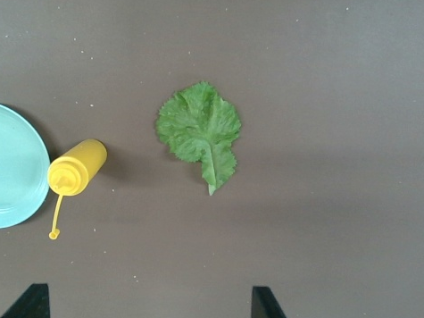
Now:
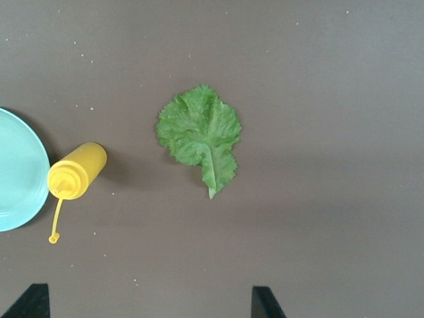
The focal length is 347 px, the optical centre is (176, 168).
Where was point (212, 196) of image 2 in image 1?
[211, 193]
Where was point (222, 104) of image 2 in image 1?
[222, 100]
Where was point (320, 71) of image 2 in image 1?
[319, 67]
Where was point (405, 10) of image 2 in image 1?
[405, 6]
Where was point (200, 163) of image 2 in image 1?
[200, 159]
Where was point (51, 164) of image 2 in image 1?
[51, 161]
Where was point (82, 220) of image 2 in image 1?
[82, 216]
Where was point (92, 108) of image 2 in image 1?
[92, 105]
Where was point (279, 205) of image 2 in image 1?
[279, 201]
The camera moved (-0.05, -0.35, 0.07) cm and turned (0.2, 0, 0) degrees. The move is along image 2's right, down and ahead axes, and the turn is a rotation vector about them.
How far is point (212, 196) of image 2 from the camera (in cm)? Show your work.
Same point in image 1: (211, 193)
Lens distortion: small
Corrected for the turn = (211, 193) rotated by (-0.2, 0, 0) degrees = (211, 194)
Disparity in y = 194 − 196 = -2 px, too small to triangulate
Depth by eye ≈ 55.2 cm
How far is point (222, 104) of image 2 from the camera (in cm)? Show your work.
Same point in image 1: (222, 100)
Lens distortion: small
Corrected for the turn = (222, 100) rotated by (-0.2, 0, 0) degrees = (222, 101)
Disparity in y = 101 − 104 = -3 px, too small to triangulate
Depth by eye ≈ 50.6 cm
